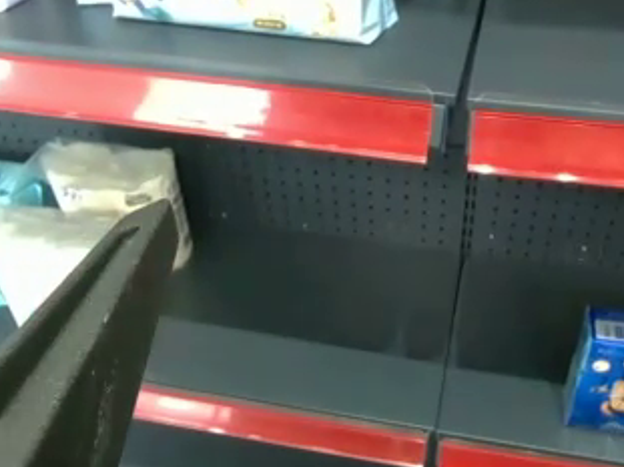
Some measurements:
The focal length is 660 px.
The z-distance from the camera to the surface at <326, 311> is 0.842 m.
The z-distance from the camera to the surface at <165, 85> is 0.470 m.
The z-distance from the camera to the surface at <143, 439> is 1.193 m.
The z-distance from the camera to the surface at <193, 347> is 0.819 m.
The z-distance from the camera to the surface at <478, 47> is 0.467 m.
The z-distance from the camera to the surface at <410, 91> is 0.422 m.
